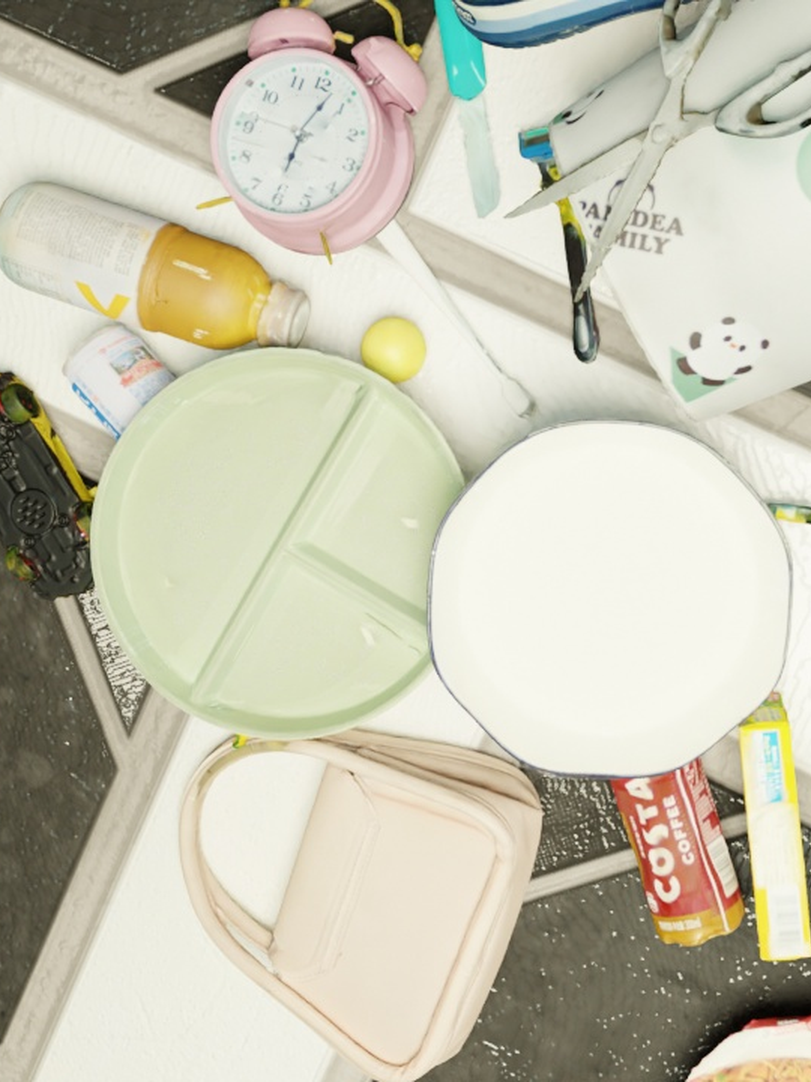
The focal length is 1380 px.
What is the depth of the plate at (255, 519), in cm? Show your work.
Edges: (277, 349), (277, 738)
Real size across the line of sight ≈ 23.0 cm
Apparent size = 738 - 349 = 389 px
Depth = focal length * real size / apparent size = 1380 * 23.0 / 389 = 81.6 cm
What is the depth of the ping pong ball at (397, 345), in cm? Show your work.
Edges: (393, 315), (393, 383)
Real size across the line of sight ≈ 4.2 cm
Apparent size = 383 - 315 = 68 px
Depth = focal length * real size / apparent size = 1380 * 4.2 / 68 = 85.2 cm
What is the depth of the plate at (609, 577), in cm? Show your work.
Edges: (429, 597), (792, 597)
Real size across the line of sight ≈ 20.4 cm
Apparent size = 792 - 429 = 363 px
Depth = focal length * real size / apparent size = 1380 * 20.4 / 363 = 77.6 cm
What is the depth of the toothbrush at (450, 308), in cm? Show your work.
Edges: (384, 227), (532, 416)
Real size across the line of sight ≈ 14.7 cm
Apparent size = sqrt((532 - 384)^2 + (416 - 227)^2) = 240 px
Depth = focal length * real size / apparent size = 1380 * 14.7 / 240 = 84.5 cm
